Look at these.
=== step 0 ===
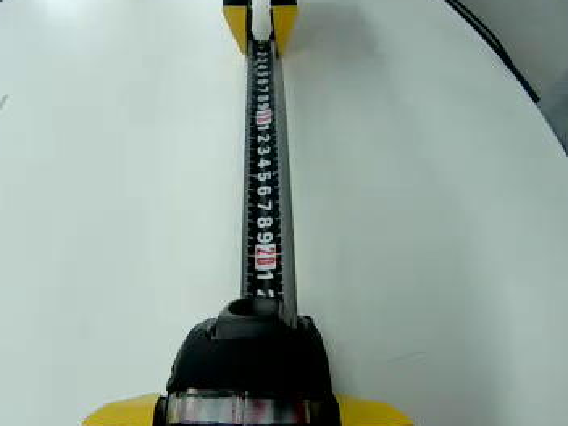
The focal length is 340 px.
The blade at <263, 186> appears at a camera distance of 19.2 centimeters.
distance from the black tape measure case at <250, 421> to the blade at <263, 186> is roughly 14.0 centimeters
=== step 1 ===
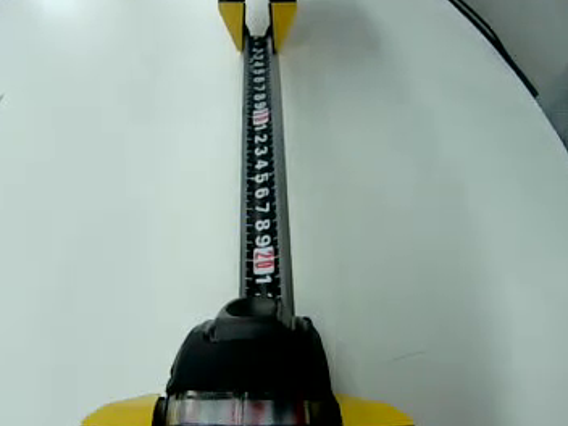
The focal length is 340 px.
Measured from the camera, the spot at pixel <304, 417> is 6.9 centimeters away.
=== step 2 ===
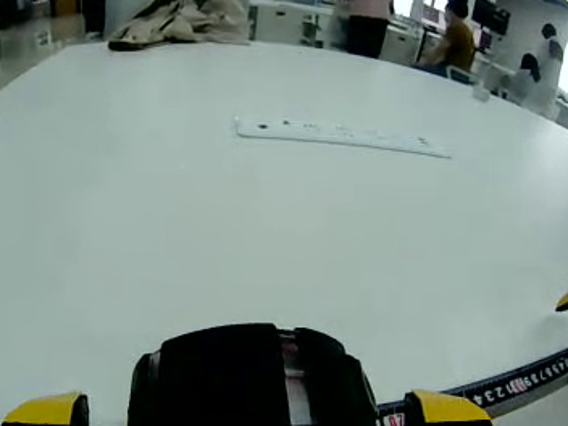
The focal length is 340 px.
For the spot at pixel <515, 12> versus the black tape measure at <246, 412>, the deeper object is the spot at pixel <515, 12>.
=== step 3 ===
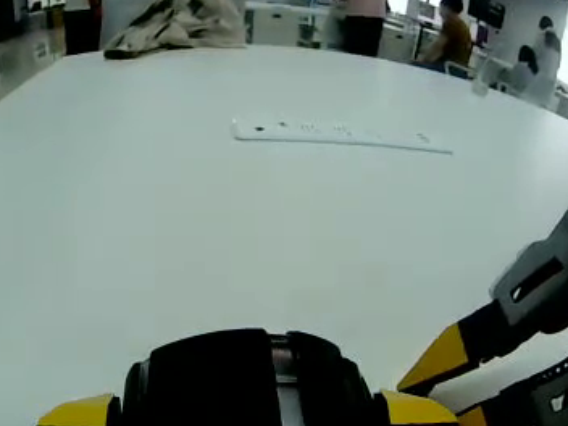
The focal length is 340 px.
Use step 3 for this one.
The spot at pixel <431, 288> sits 22.9 centimeters from the camera.
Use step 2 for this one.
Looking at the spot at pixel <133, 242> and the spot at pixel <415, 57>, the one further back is the spot at pixel <415, 57>.
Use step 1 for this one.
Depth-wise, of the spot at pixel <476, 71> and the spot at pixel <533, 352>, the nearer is the spot at pixel <533, 352>.
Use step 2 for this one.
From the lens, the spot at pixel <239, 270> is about 22.2 centimeters away.
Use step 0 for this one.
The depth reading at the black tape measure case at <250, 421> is 6.6 centimeters.
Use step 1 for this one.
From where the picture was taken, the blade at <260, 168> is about 19.8 centimeters away.
